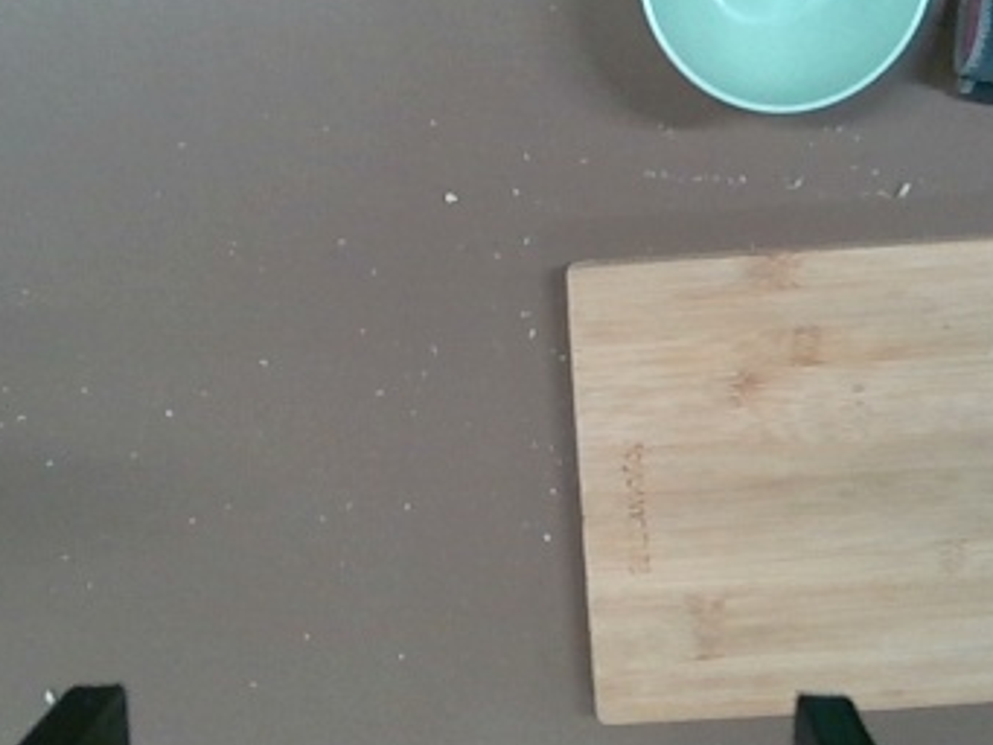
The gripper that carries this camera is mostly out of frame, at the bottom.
Query: You're trying to reach the cutting board near (819,429). Move left or right?
Result: right
Query: Along the gripper's axis, how far is the cutting board near (819,429) ahead of the jaws? Roughly is fine.
Result: 37 centimetres
